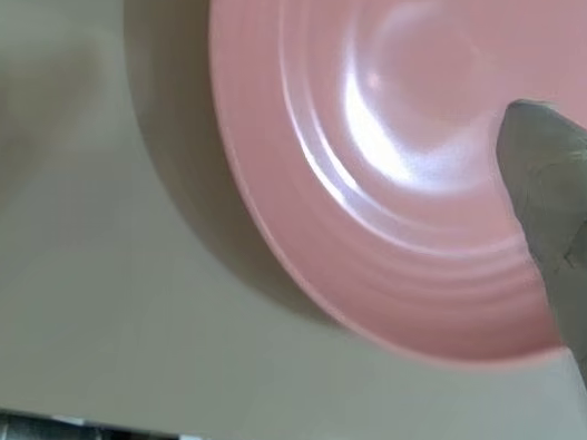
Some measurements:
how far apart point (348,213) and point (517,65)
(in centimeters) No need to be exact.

approx 8 centimeters

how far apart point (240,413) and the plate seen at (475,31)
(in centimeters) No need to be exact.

approx 15 centimeters

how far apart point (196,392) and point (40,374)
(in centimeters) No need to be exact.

approx 5 centimeters

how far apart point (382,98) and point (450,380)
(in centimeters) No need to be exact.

approx 10 centimeters

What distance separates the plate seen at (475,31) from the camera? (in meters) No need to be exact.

Maybe 0.24 meters.

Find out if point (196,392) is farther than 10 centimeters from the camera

Yes.

